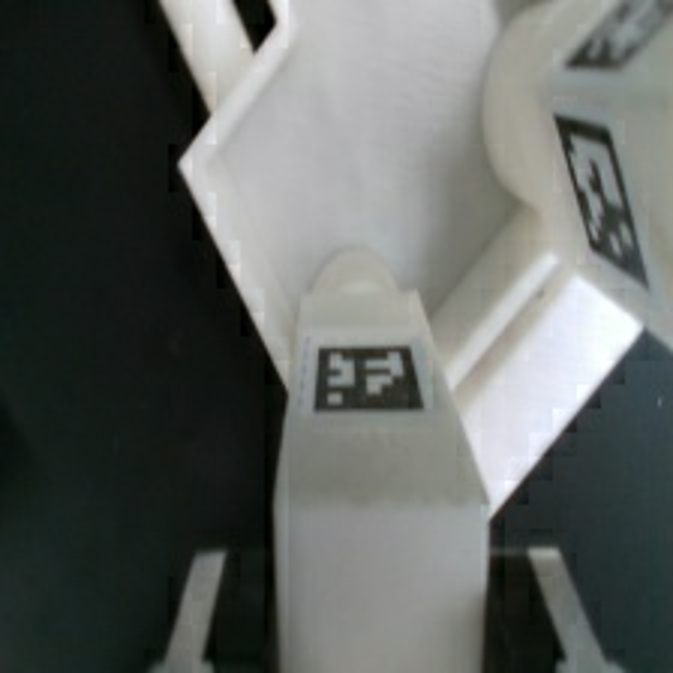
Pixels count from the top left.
1. Camera distance of point (548,506) in inches?
6.7 in.
2. Say the depth of point (277,268). Give it in inches.
5.9 in.
3. Looking at this photo, what's the depth of point (151,169) in inches?
5.7 in.
4. How far does point (617,515) lie from the point of view of this shot in inches?
6.8 in.
